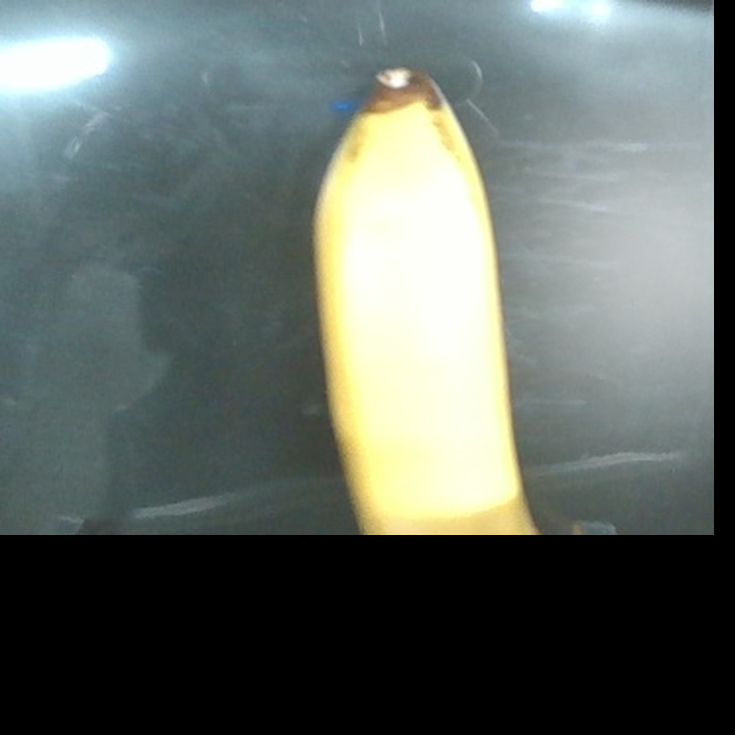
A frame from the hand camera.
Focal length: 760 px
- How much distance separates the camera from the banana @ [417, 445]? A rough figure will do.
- 6in
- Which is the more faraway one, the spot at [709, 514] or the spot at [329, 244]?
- the spot at [709, 514]
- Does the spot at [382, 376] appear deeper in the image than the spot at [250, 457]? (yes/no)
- no
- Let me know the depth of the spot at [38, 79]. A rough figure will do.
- 7in
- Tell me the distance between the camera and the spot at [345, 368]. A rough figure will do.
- 6in
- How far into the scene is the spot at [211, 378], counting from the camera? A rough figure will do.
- 7in
